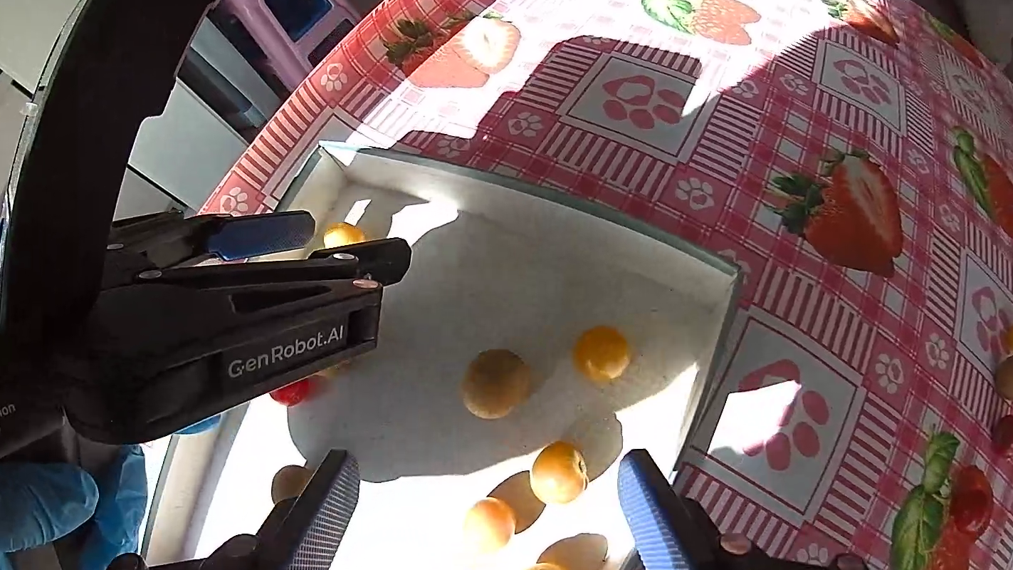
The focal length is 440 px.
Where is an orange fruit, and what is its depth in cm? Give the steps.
Position in the image: (602, 354)
Edges: (582, 334), (621, 374)
Size in pixels = √((621 − 582)² + (374 − 334)²) = 56 px
Physical size ≈ 2.1 cm
Depth = focal length × physical size ÷ size in pixels = 440 × 2.1 ÷ 56 = 16.5 cm
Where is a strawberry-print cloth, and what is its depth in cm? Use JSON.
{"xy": [681, 68], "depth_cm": 20.4}
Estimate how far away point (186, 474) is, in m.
0.194
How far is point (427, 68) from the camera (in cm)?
23.9
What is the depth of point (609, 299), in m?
0.177
